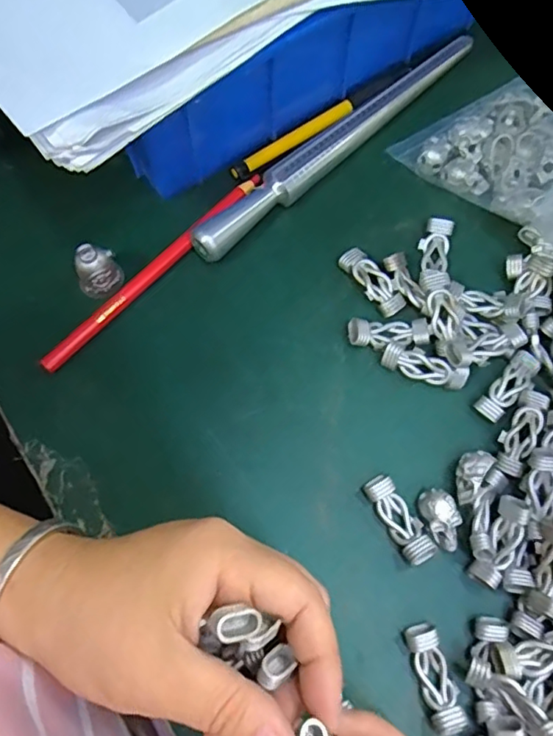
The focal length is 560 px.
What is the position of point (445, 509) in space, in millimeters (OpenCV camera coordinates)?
(84, 71, 281)

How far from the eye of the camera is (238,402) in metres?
0.310

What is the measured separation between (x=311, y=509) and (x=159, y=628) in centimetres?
12.4

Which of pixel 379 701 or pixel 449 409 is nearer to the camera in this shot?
pixel 379 701

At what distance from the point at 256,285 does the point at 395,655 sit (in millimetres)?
208

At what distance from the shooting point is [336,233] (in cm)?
34.0

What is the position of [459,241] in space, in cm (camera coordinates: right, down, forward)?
(11.1, -7.7, 34.3)

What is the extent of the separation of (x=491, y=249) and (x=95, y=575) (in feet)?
0.920

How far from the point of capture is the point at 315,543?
0.290 m

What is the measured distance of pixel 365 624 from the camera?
27.6cm

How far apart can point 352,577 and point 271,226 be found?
8.00 inches

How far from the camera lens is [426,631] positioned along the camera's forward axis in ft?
0.871

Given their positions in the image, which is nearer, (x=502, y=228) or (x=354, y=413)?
(x=354, y=413)

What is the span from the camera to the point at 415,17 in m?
0.345

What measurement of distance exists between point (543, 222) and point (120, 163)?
0.255 meters

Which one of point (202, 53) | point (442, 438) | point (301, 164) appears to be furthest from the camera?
point (301, 164)

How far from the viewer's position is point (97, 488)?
0.293 meters

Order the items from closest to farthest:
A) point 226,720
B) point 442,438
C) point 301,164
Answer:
1. point 226,720
2. point 442,438
3. point 301,164

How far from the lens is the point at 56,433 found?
30.5 centimetres

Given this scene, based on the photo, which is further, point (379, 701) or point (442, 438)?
point (442, 438)

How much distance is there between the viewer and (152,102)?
0.258 m

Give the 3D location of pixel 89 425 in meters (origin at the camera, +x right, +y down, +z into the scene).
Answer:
(-0.102, 0.031, 0.306)

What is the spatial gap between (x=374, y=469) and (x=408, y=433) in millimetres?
27
